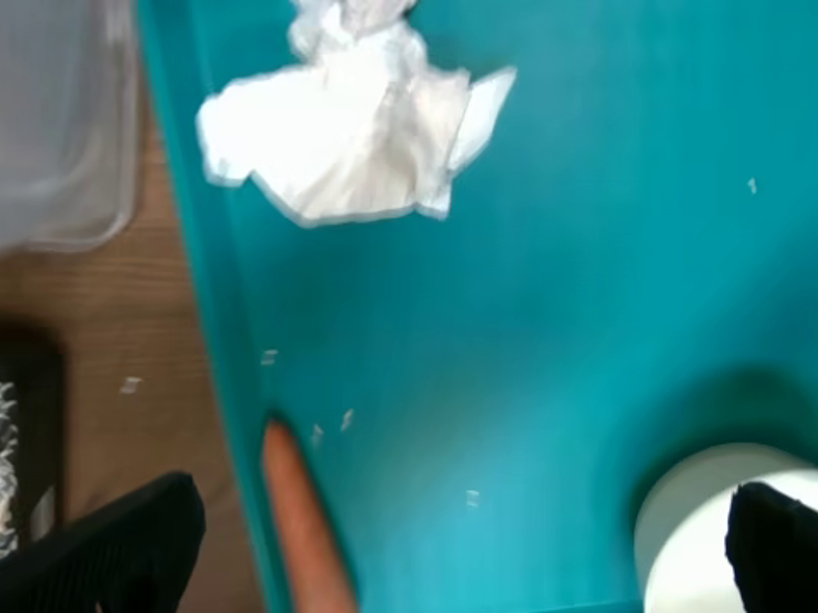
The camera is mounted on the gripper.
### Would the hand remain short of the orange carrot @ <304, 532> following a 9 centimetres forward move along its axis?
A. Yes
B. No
A.

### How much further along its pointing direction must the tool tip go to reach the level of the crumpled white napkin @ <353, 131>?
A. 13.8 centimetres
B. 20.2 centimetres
A.

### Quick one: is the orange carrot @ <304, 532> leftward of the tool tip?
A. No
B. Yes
B.

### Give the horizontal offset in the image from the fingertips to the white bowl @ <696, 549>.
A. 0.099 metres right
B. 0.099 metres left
A.

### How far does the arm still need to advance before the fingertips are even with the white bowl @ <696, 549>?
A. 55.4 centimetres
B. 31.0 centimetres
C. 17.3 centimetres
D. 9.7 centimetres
D.

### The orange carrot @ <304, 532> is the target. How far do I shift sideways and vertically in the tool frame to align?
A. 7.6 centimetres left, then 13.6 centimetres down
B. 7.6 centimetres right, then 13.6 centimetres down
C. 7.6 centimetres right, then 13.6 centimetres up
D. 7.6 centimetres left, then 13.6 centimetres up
A.

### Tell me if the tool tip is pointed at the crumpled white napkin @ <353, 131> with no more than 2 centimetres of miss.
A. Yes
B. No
B.

